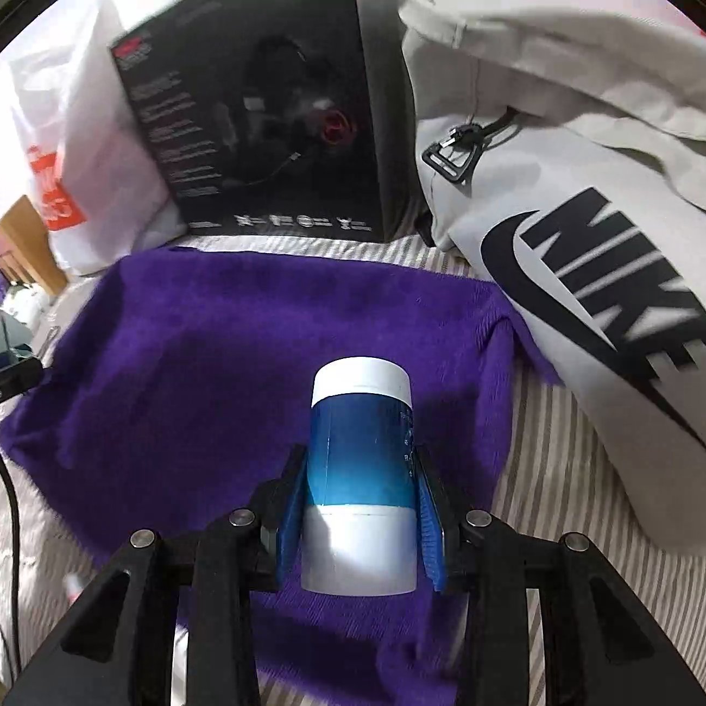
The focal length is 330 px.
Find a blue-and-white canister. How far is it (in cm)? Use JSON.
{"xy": [360, 498], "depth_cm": 8.5}
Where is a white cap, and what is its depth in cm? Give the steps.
Pixel: (376, 376)
Endpoints: (314, 381), (409, 382)
Size in the image = √((409 - 314)² + (382 - 381)²) = 95 px
Physical size ≈ 3.2 cm
Distance = focal length · physical size / size in the image = 330 · 3.2 / 95 = 11.1 cm
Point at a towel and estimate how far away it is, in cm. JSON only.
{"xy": [174, 398], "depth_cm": 19.3}
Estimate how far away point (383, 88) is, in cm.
14.9
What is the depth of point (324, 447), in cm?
9.5
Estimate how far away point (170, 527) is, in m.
0.15
